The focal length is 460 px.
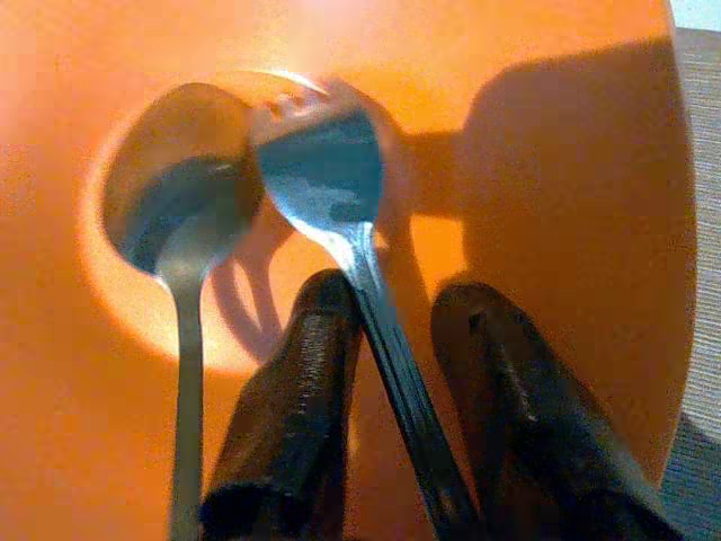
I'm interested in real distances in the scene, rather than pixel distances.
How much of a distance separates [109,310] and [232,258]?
0.04 metres

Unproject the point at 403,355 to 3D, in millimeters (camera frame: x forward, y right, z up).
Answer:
(88, 8, -17)

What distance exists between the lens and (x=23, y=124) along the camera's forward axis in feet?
0.46

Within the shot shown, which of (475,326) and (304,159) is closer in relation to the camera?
(475,326)

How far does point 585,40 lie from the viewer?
111mm

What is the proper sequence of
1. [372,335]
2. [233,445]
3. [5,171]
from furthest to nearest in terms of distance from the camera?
1. [5,171]
2. [372,335]
3. [233,445]

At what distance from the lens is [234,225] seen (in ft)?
0.42

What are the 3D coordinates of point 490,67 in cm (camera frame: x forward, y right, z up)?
(12.3, 3.5, 5.4)

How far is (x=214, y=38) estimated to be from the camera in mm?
147

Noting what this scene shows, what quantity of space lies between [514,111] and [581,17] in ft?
0.08

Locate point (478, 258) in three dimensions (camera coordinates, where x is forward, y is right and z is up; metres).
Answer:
(0.116, 0.030, 0.002)

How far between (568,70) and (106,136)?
136 mm

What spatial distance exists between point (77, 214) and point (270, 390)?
0.12 meters

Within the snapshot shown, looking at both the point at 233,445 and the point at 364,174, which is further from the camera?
the point at 364,174

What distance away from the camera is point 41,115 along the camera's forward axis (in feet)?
0.46

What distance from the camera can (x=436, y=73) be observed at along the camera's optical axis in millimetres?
130

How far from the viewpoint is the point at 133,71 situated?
5.71 inches

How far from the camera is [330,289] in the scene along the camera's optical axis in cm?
9.1

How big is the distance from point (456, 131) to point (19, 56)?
0.434 feet

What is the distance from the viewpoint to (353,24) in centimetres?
13.8

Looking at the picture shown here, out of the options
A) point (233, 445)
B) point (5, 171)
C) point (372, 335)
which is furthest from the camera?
point (5, 171)

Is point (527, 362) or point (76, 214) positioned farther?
point (76, 214)

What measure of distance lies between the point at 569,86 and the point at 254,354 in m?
0.11
